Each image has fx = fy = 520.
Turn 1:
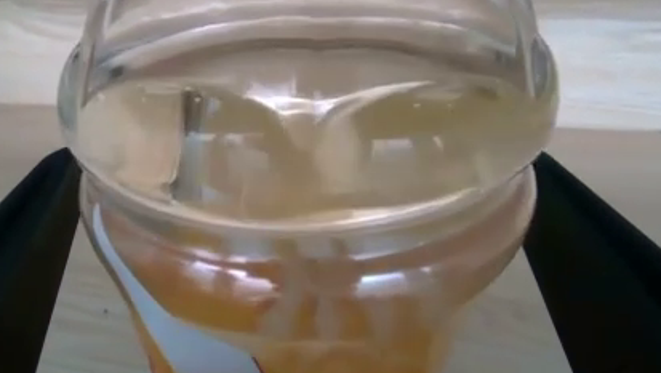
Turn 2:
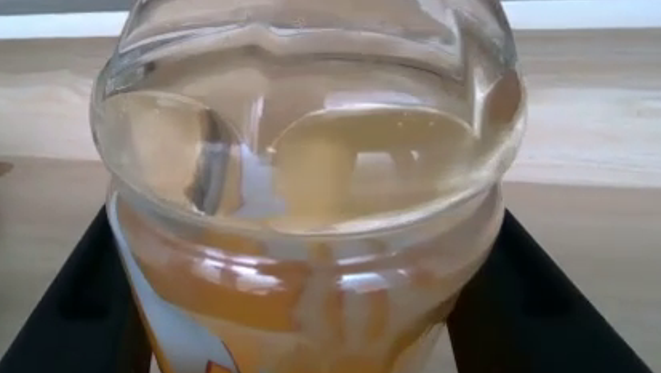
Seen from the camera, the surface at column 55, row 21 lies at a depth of forty centimetres.
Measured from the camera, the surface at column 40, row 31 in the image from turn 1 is forty-seven centimetres away.
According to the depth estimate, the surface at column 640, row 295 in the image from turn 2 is thirty-seven centimetres from the camera.
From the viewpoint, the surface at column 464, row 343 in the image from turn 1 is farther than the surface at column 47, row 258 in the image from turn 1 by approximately seventeen centimetres.
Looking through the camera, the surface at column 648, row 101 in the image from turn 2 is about forty-six centimetres away.
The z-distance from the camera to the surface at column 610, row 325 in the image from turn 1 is nine centimetres.
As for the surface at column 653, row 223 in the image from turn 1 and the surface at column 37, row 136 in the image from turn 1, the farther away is the surface at column 37, row 136 in the image from turn 1.
